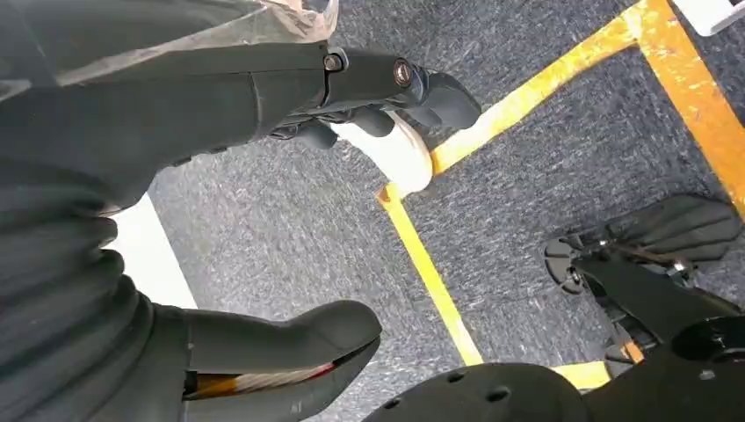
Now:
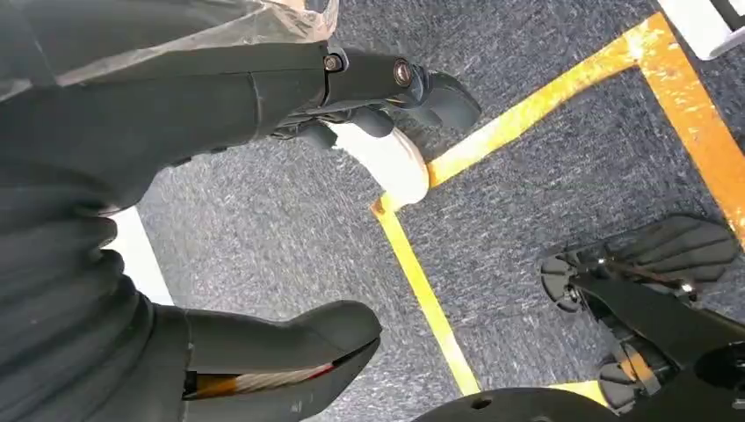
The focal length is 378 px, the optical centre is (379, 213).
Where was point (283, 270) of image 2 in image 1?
[295, 260]
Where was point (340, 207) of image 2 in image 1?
[347, 198]
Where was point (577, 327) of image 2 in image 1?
[582, 309]
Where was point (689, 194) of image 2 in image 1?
[691, 173]
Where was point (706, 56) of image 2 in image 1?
[707, 32]
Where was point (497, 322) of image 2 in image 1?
[504, 306]
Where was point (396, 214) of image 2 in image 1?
[402, 202]
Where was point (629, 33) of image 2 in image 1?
[627, 12]
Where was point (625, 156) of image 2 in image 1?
[627, 137]
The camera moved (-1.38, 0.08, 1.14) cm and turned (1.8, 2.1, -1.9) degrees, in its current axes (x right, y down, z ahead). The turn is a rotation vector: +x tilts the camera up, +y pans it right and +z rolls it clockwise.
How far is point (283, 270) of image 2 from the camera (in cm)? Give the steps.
In image 1: (295, 260)
Lens distortion: small
With the camera's turn undone = (295, 260) rotated by (-1.8, -2.1, 1.9) degrees = (278, 270)
Disparity in x = 278 - 283 = -5 px, too small to triangulate
Depth ≈ 77.6 cm
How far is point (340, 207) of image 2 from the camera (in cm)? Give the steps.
In image 1: (347, 198)
Lens distortion: small
With the camera's turn undone = (347, 198) rotated by (-1.8, -2.1, 1.9) degrees = (333, 209)
Disparity in x = 333 - 340 = -7 px, too small to triangulate
Depth ≈ 67.2 cm
